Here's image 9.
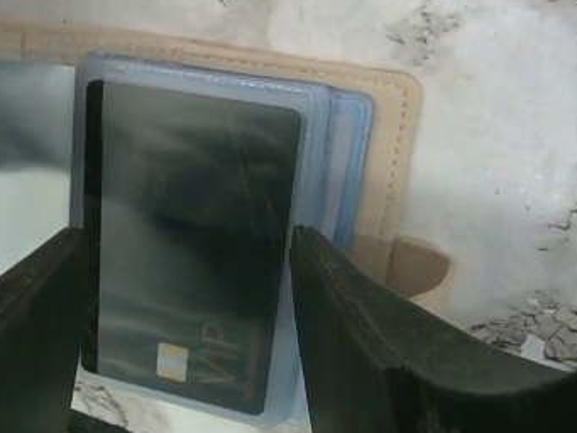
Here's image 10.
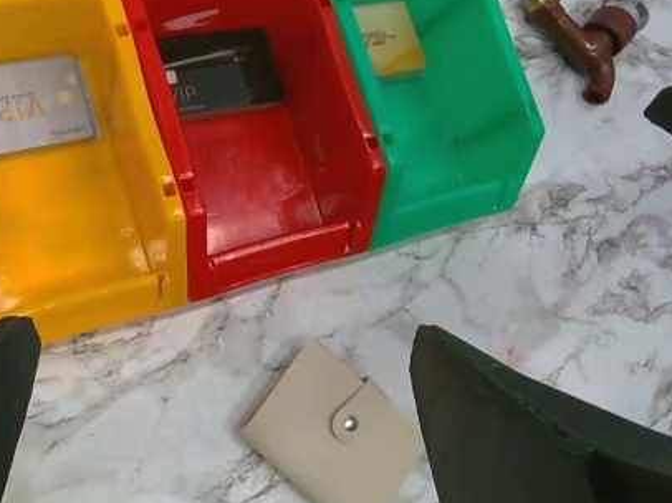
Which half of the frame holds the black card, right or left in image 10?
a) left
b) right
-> a) left
